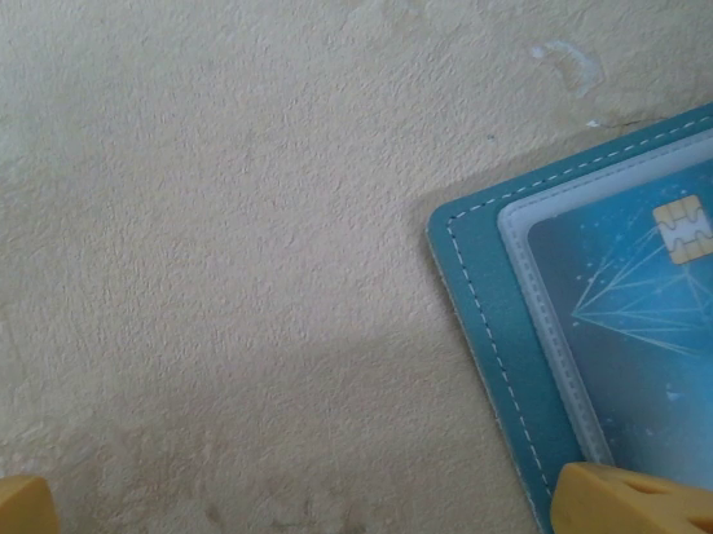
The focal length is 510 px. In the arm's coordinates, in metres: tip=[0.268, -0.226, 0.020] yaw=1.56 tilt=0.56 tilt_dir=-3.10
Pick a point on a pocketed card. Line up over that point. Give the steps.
Pocketed card: at (611, 248)
Going straight down, the gripper lands at: (298, 483)
Offset right in the picture ≈ 0.057 m
Offset up in the picture ≈ 0.045 m
Picture right, in the arm's axes = (cos(yaw), sin(yaw)) = (cos(1.56), sin(1.56)) = (0.011, 1.000)
Picture up, in the arm's axes = (-sin(yaw), cos(yaw)) = (-1.000, 0.011)
Move = offset right × picture right + offset up × picture up = 0.057 × (0.011, 1.000) + 0.045 × (-1.000, 0.011) = (-0.044, 0.057) m
New position = tip + move = (0.268, -0.226) + (-0.044, 0.057) = (0.224, -0.169) m
Length of the move = √((-0.044)² + 0.057²) = 0.072 m
Lined up before the move (within 0.02 m)? 0.072 ≥ 0.02, so no
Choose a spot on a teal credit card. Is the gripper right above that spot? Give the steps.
Teal credit card: at (576, 264)
Going straight down, the gripper lands at: (298, 483)
Offset right in the picture ≈ 0.051 m
Offset up in the picture ≈ 0.042 m
Picture right, in the arm's axes = (cos(yaw), sin(yaw)) = (cos(1.56), sin(1.56)) = (0.011, 1.000)
Picture up, in the arm's axes = (-sin(yaw), cos(yaw)) = (-1.000, 0.011)
Move = offset right × picture right + offset up × picture up = 0.051 × (0.011, 1.000) + 0.042 × (-1.000, 0.011) = (-0.041, 0.051) m
New position = tip + move = (0.268, -0.226) + (-0.041, 0.051) = (0.227, -0.175) m
Length of the move = √((-0.041)² + 0.051²) = 0.065 m
Lined up (within 0.02 m)? 0.065 ≥ 0.02, so no
